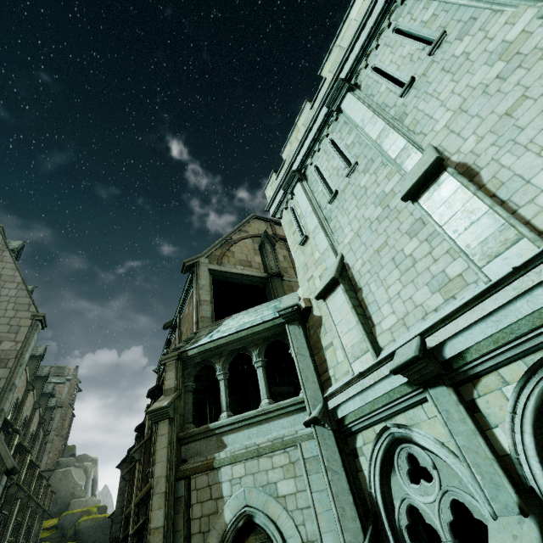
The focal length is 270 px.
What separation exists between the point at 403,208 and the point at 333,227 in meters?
2.74

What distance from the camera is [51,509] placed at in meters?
38.3

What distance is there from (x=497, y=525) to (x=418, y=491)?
1.79 m

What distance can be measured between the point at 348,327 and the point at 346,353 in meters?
0.61

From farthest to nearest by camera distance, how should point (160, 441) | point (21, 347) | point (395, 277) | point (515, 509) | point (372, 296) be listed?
1. point (21, 347)
2. point (160, 441)
3. point (372, 296)
4. point (395, 277)
5. point (515, 509)

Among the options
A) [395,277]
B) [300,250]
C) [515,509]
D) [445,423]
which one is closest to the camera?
[515,509]

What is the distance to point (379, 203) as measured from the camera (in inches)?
280

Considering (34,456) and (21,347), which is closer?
(21,347)

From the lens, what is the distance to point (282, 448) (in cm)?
705

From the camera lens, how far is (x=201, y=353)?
9586 mm

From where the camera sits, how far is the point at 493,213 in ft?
13.9

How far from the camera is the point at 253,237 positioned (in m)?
18.2

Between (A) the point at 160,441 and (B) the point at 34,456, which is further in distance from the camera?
(B) the point at 34,456

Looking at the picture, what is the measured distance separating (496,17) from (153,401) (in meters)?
16.2

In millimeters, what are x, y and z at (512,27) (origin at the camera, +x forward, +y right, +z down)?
(4934, 4371, -4433)

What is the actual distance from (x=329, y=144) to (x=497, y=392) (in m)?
8.76

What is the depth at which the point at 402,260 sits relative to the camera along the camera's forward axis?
19.8 feet

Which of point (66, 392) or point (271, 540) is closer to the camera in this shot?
point (271, 540)

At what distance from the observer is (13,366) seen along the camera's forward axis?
39.1 ft

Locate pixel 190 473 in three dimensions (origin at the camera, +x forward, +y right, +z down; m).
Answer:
(7.45, -2.22, 5.53)

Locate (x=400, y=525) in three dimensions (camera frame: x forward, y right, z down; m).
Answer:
(5.40, 2.57, 5.06)

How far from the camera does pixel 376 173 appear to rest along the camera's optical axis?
7477 mm

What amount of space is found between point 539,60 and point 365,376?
20.8 ft
